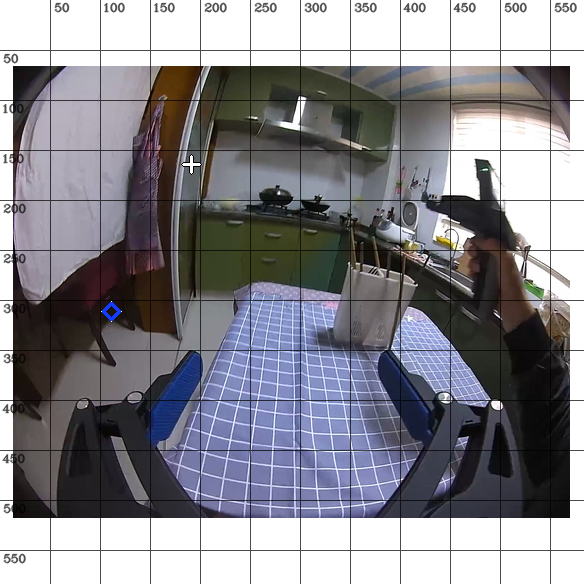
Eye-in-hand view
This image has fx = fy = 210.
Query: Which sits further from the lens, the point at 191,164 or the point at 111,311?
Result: the point at 111,311
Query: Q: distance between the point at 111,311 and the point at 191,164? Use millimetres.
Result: around 1332 millimeters
